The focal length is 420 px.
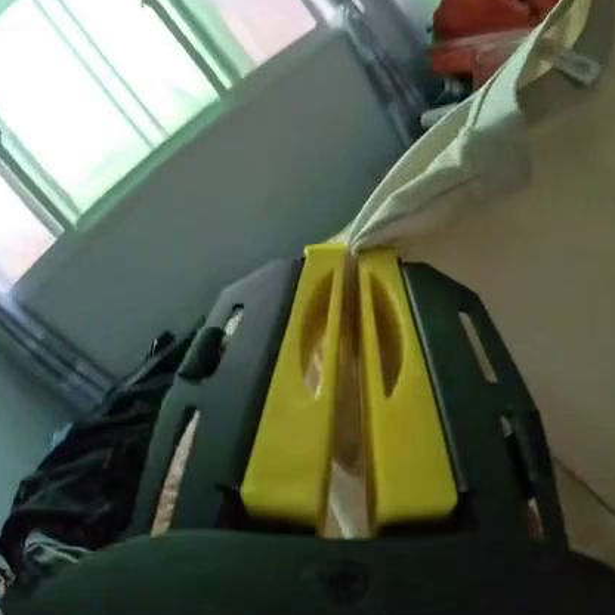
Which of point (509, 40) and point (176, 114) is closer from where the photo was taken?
point (509, 40)

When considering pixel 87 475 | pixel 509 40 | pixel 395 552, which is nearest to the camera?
pixel 395 552

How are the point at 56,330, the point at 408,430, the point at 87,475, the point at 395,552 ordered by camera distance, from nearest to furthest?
the point at 395,552
the point at 408,430
the point at 87,475
the point at 56,330

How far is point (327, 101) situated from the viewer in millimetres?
2120

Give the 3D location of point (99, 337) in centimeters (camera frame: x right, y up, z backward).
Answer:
(-128.4, -20.9, -241.8)

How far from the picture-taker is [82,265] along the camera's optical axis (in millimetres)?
2225

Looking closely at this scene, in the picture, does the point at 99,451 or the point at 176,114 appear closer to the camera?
the point at 99,451

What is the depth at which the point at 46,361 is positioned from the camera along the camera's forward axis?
227.2 cm

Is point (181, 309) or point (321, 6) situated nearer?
point (321, 6)

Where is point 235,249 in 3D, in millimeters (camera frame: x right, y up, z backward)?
(-414, 329, -2351)

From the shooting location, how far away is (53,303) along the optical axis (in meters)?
2.276

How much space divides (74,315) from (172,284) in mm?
657

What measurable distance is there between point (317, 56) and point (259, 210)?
3.026 feet

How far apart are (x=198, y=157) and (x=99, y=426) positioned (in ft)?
5.129

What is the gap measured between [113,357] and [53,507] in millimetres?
1743

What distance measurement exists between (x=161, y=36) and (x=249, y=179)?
0.964 m

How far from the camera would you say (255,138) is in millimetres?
2129

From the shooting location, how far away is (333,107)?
84.30 inches

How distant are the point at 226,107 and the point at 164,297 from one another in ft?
3.743

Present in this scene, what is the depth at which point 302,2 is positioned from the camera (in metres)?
1.940

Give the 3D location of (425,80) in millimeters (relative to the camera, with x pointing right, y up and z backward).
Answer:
(649, 1264, -2040)

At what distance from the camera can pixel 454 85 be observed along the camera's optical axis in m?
1.816

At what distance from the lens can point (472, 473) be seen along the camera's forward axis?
0.066 meters
